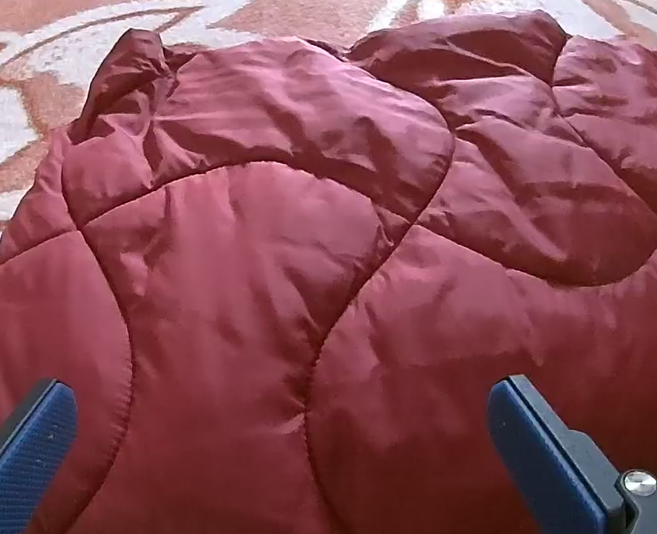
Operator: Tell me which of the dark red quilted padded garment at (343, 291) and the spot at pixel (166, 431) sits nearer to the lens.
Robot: The spot at pixel (166, 431) is in front.
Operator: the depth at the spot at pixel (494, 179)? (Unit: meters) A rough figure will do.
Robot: About 0.20 m from the camera.
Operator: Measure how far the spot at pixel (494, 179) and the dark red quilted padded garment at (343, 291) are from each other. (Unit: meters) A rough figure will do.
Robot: Best guess: 0.08 m.
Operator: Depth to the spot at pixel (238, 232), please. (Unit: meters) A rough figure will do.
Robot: 0.18 m.
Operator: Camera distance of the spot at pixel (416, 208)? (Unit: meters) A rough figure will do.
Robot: It's about 0.19 m away.
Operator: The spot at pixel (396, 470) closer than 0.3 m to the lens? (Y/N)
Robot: Y
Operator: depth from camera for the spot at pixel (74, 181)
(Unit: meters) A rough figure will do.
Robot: I'd estimate 0.20 m.
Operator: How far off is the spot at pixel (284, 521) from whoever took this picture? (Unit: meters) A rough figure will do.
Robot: Approximately 0.14 m.
